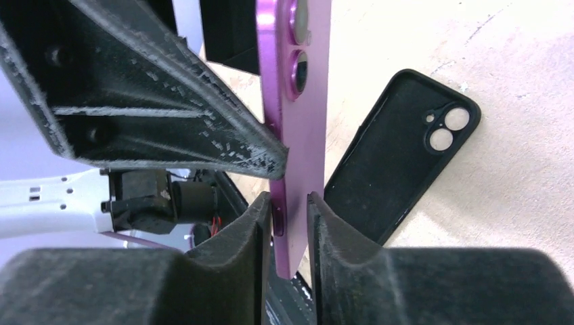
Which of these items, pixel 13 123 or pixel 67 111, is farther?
pixel 13 123

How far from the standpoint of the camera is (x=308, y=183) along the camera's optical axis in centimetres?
15.5

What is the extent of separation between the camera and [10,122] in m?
0.497

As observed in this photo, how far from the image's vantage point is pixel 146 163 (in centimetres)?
11.3

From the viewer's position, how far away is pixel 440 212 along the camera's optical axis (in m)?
0.214

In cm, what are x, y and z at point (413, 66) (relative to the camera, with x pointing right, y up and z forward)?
(9.8, 8.2, 23.7)

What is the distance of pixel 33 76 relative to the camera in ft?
0.288

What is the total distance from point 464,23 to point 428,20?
1.11 inches

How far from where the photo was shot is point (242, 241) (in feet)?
0.279

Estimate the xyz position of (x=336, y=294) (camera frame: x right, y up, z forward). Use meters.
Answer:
(0.010, -0.028, 0.065)

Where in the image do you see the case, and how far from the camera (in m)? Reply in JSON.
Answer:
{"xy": [399, 162], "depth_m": 0.236}

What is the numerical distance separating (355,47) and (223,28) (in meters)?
0.160

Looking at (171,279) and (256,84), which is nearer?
(171,279)

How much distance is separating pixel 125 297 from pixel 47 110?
3.71 inches

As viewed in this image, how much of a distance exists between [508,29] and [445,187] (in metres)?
0.111

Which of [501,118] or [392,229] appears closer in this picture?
[501,118]

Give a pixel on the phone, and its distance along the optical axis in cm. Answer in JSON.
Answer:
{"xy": [298, 135], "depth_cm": 12.5}

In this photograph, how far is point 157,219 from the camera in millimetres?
355

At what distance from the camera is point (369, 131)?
0.259 m
